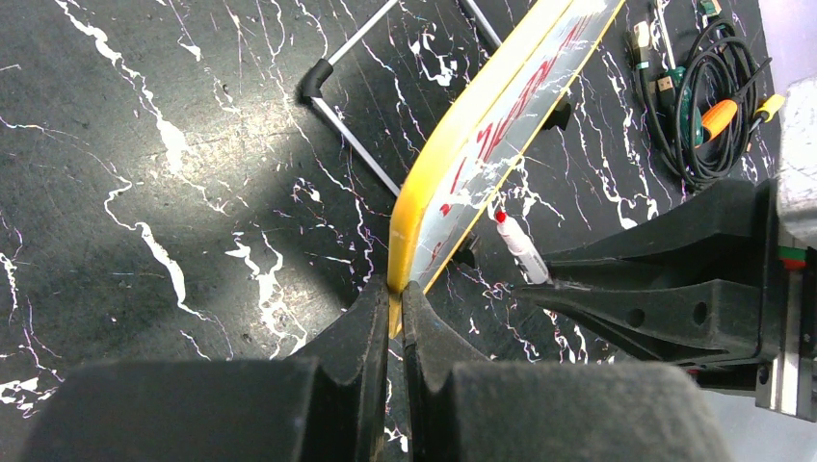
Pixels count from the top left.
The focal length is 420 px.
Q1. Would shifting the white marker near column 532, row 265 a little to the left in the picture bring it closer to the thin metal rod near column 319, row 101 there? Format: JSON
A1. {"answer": "yes"}

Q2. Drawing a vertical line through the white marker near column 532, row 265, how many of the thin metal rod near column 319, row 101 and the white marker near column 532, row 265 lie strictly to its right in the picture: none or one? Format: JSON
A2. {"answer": "none"}

